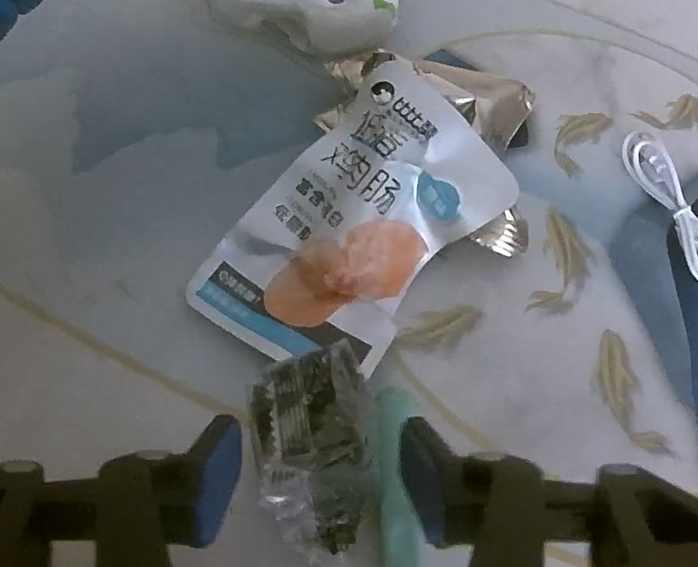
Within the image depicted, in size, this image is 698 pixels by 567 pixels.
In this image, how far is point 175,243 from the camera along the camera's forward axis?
23.1 centimetres

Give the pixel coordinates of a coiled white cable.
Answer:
[676,210]

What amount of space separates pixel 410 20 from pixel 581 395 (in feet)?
0.697

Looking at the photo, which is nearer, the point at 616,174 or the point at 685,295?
the point at 685,295

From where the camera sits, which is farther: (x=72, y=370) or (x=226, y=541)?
(x=72, y=370)

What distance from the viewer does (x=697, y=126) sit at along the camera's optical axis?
0.902 ft

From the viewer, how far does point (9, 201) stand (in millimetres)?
241

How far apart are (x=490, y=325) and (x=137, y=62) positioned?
21.5 centimetres

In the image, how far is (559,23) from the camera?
12.26 inches

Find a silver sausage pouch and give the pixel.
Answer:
(359,217)

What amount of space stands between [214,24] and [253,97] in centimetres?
6.6

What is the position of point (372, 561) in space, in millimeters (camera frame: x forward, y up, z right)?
(175, -85, 8)

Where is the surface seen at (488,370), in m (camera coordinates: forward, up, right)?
(0.206, -0.030, 0.048)

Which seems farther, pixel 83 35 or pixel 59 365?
pixel 83 35

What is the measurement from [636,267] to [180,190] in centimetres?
18.9

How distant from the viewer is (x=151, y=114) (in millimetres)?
266

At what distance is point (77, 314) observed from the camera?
21.4cm

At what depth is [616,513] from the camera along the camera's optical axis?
0.238ft

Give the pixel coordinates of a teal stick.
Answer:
[393, 489]

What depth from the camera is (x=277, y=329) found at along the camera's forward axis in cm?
20.5
